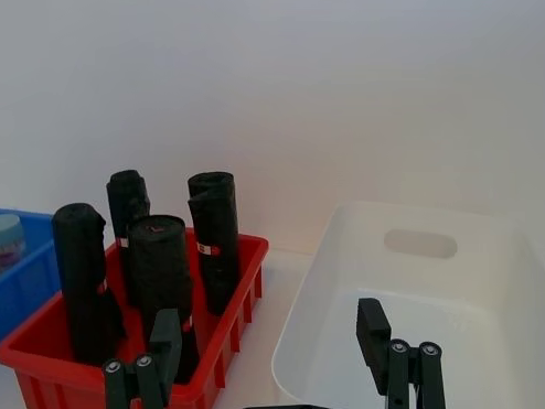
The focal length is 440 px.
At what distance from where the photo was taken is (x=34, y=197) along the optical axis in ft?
2.344

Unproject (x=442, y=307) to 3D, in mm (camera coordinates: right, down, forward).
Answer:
(193, 116, 504)

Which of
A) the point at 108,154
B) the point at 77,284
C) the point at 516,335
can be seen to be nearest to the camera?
the point at 77,284

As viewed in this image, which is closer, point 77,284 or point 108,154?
point 77,284

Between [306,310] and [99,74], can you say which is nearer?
[306,310]

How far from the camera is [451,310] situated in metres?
0.500

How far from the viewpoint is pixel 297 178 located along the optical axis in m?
0.581

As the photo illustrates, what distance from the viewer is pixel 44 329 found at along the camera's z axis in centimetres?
39.2

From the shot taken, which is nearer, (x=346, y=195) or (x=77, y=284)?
(x=77, y=284)

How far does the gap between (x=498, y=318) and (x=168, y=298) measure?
13.73 inches

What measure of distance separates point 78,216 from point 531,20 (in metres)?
0.479

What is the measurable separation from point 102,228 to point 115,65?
11.74 inches

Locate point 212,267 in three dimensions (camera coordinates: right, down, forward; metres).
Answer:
(-0.064, 0.066, 0.462)

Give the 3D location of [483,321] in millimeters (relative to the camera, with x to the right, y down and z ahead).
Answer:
(228, 126, 482)

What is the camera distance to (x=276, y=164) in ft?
1.905

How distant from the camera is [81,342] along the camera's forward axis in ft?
1.323

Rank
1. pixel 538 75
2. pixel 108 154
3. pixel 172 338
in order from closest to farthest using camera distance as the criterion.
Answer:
1. pixel 172 338
2. pixel 538 75
3. pixel 108 154

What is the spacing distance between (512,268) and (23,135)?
0.693 metres

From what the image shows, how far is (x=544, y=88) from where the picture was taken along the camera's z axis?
0.464 meters

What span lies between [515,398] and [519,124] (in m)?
0.282

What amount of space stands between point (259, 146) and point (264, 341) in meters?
0.247

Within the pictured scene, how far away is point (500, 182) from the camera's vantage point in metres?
0.518

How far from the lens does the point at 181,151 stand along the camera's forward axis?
0.607 metres
